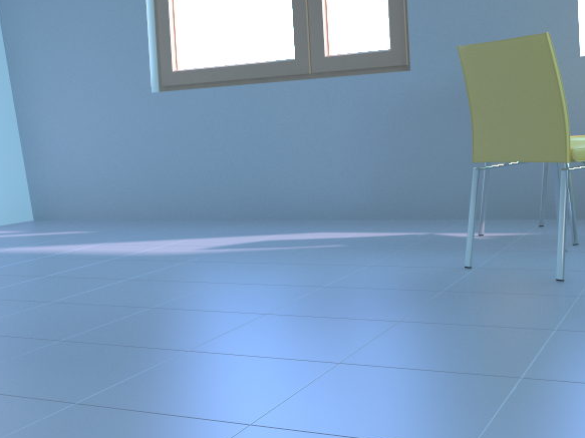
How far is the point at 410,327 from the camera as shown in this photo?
2093mm

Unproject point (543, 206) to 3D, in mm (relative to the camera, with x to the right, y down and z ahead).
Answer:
(1040, -53, 3796)

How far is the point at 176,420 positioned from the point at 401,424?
1.21 feet

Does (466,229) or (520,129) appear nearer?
(520,129)

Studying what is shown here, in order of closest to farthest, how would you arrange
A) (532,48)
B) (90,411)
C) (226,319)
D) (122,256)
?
(90,411) → (226,319) → (532,48) → (122,256)

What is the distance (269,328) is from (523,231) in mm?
1871

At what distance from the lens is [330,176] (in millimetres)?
4487

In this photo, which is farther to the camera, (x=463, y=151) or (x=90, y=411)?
(x=463, y=151)

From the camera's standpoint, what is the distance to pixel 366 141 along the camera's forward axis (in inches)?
173

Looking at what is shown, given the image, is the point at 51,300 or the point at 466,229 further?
the point at 466,229

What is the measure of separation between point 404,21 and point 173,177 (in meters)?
1.52

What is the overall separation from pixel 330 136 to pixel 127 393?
294 cm

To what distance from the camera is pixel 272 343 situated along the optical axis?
1993mm

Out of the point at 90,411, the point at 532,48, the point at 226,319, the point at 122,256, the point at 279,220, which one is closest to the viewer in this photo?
the point at 90,411

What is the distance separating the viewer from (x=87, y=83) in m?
5.04

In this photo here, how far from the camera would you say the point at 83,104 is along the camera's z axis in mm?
5069

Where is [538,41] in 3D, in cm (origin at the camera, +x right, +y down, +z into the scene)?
(69, -50, 253)

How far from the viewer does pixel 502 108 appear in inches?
107

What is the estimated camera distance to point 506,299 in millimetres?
2364

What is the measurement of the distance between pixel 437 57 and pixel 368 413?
296 centimetres

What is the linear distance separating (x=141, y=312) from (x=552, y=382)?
116 centimetres

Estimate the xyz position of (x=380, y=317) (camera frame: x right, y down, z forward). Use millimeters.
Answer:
(213, 238, 2211)

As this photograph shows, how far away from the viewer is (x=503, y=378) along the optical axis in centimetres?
166
